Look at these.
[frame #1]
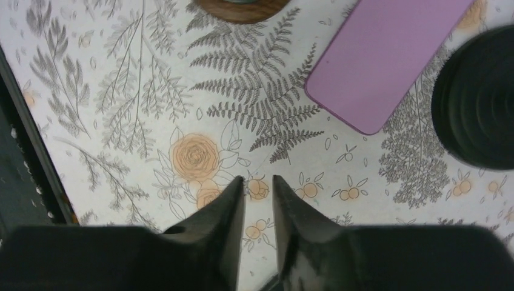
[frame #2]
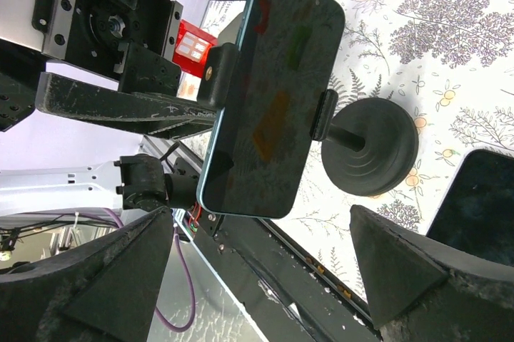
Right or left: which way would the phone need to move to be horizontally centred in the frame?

left

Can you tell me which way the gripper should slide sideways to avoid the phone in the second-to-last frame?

left

